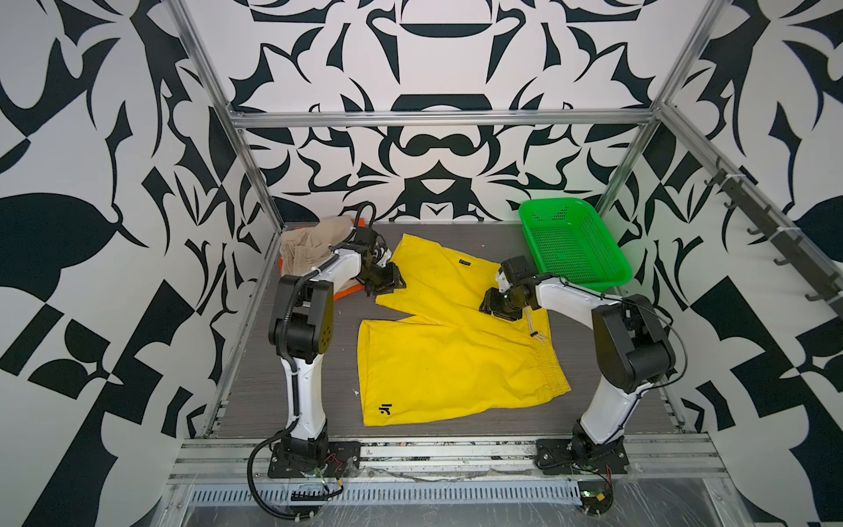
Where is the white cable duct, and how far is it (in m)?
(523, 490), 0.718 m
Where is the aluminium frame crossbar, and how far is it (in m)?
(372, 117), 0.964 m
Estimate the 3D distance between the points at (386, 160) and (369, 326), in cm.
53.6
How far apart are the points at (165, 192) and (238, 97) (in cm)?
36.4
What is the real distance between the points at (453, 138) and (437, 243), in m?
0.349
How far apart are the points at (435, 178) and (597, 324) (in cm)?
76.2
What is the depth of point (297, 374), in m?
0.584
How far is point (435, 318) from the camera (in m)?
0.975
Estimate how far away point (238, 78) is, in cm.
89.9
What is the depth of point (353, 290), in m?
1.012
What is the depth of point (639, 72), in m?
0.891
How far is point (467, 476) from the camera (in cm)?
73.5
